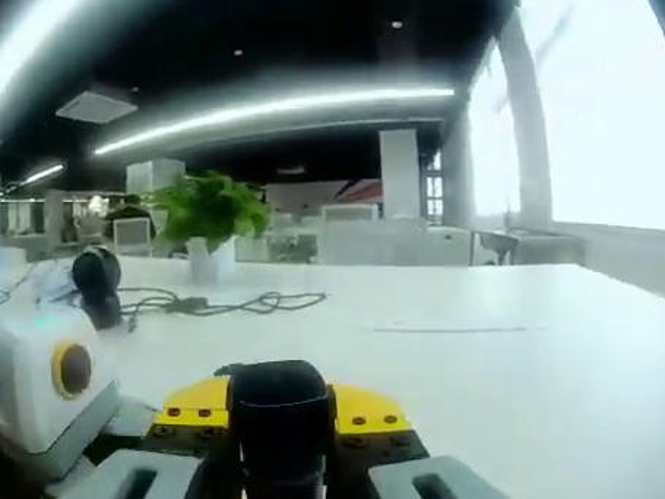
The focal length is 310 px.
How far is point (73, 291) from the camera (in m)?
0.631
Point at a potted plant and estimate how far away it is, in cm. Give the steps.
Position in the image: (214, 209)
Edges: (175, 243), (251, 189)
Apparent span = sqrt((251 - 175)^2 + (243 - 189)^2) = 93 px
Physical span: about 26.5 cm
Distance = focal length * physical span / apparent span = 310 * 26.5 / 93 = 88.3 cm
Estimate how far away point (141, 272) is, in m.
1.015
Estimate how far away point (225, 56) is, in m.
2.835
